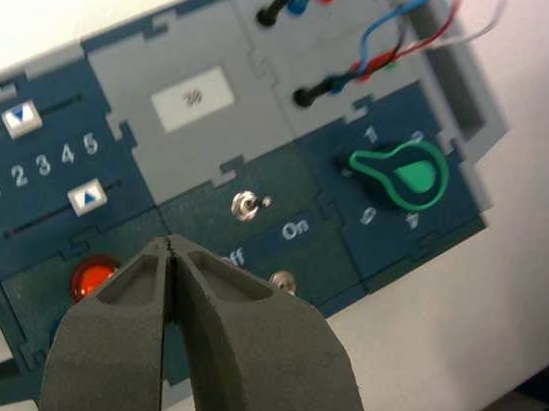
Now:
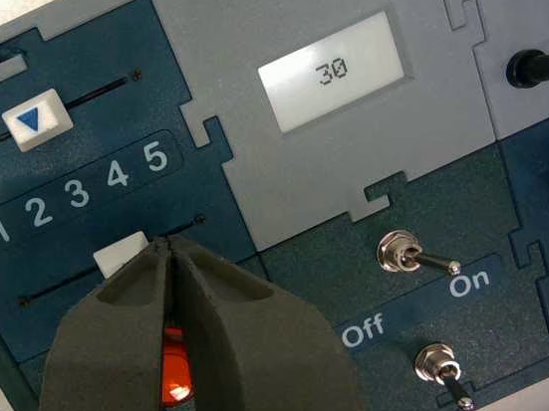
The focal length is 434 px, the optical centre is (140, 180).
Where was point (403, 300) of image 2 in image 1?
[253, 239]
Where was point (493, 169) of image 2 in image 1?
[296, 155]
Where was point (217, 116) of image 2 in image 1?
[127, 122]
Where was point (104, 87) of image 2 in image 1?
[60, 103]
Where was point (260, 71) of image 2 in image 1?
[151, 96]
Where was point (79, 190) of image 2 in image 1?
[44, 162]
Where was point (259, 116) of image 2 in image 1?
[152, 122]
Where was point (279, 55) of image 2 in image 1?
[162, 88]
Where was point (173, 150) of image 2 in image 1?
[101, 139]
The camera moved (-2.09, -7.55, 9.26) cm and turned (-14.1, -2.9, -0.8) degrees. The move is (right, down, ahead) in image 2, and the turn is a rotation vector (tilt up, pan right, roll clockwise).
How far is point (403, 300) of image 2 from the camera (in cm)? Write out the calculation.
Same point in image 1: (253, 239)
Lens distortion: small
Without the rotation = (253, 239) rotated by (14.1, 2.9, 0.8) degrees = (276, 133)
Parallax in y = 133 - 300 = -167 px
Pixels from centre = 133 - 180 = -47 px
Depth = (focal length * move down - pixels from centre * move ahead) / parallax = (434 * (-7.55) - (-47) * 9.26) / (-167) = (-3276.7 - (-435.22)) / (-167) = -2841.48 / (-167) = 17.0 cm
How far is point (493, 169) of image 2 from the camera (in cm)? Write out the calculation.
Same point in image 1: (296, 155)
Lens distortion: small
Without the rotation = (296, 155) rotated by (14.1, 2.9, 0.8) degrees = (330, 45)
Parallax in x = 330 - 493 = -163 px
Pixels from centre = 330 - 140 = 190 px
Depth = (focal length * move right - pixels from centre * move ahead) / parallax = (434 * (-2.09) - 190 * 9.26) / (-163) = (-907.06 - 1759.4) / (-163) = -2666.46 / (-163) = 16.4 cm
